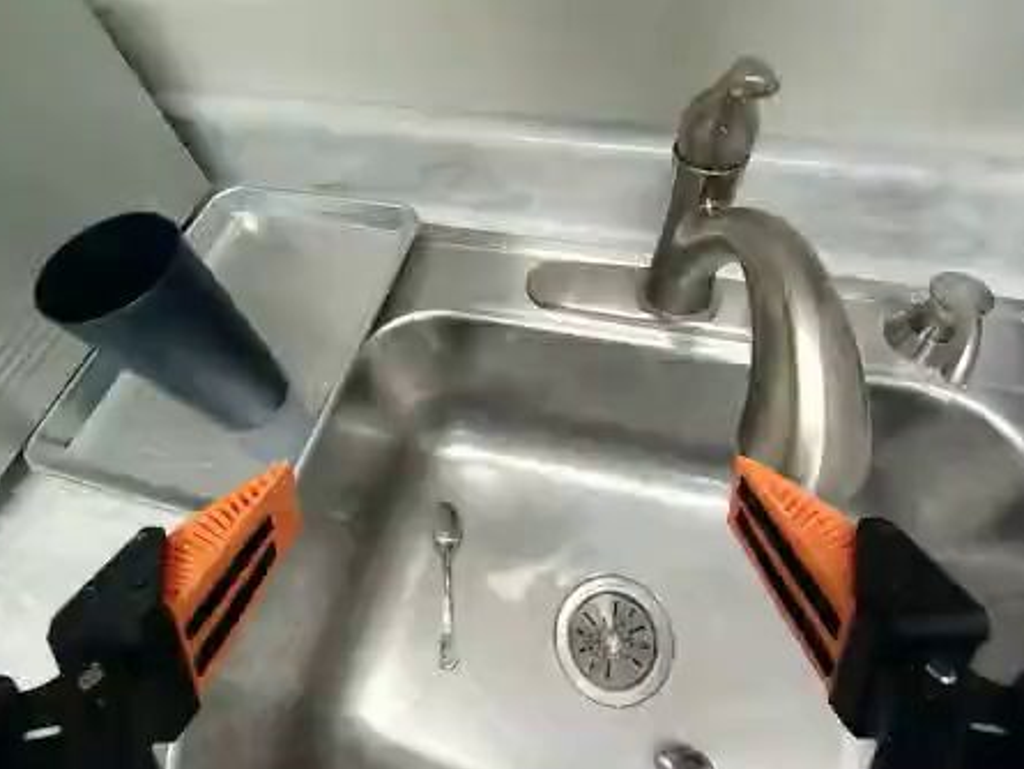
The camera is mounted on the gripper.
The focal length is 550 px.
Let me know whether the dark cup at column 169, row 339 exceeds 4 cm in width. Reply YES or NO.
YES.
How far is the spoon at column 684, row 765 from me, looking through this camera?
47.3 cm.
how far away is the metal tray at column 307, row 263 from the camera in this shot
54.9 cm.
